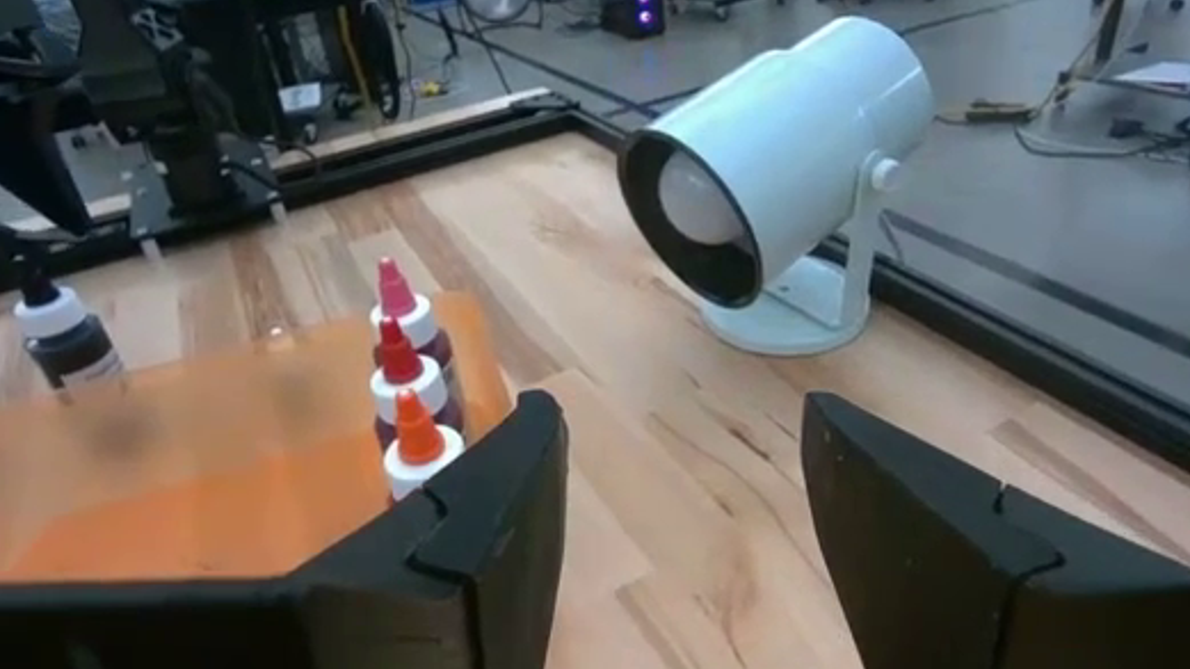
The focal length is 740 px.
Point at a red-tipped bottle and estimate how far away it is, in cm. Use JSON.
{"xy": [407, 371], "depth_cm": 28.4}
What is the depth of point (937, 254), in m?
2.223
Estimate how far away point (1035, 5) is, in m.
4.046
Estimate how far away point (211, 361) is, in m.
0.369
